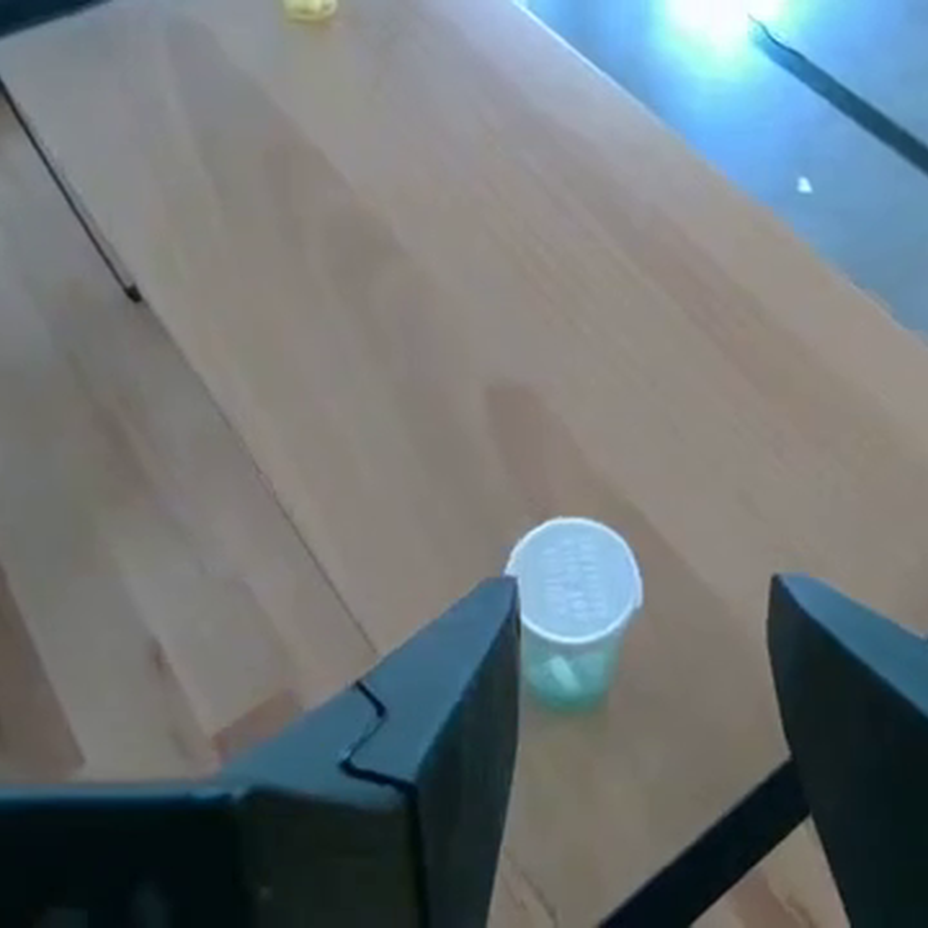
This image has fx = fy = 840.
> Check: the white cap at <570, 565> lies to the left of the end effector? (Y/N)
Y.
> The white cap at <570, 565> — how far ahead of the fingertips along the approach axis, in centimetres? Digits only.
5.2
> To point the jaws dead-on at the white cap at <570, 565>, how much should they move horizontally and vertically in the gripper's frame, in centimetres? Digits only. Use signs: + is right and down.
-1.2, 2.0
